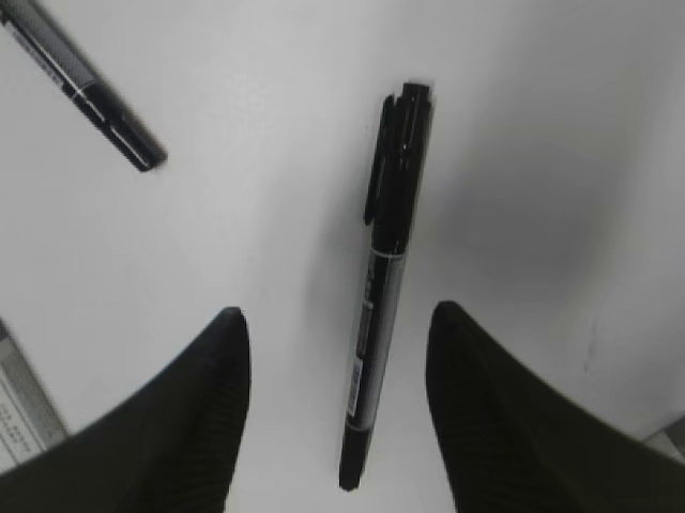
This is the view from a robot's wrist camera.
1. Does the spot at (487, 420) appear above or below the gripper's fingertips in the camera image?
In the camera image, the spot at (487, 420) is below the gripper's fingertips.
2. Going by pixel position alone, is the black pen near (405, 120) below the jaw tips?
No.
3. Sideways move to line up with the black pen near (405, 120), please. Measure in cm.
That's 1.9 centimetres right.
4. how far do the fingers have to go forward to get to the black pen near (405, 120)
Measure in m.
About 0.043 metres.
